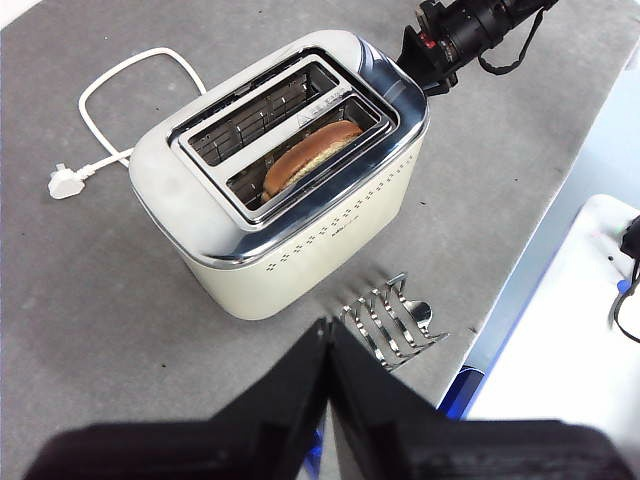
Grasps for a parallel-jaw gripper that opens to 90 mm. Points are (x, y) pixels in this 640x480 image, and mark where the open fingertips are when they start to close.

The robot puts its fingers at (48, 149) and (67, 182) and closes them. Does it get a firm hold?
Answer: No

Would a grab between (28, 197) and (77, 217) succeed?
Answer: No

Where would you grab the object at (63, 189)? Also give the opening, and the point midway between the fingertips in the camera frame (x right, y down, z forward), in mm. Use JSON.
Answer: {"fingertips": [[38, 197], [111, 165]], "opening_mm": 89, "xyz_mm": [-305, -72, 553]}

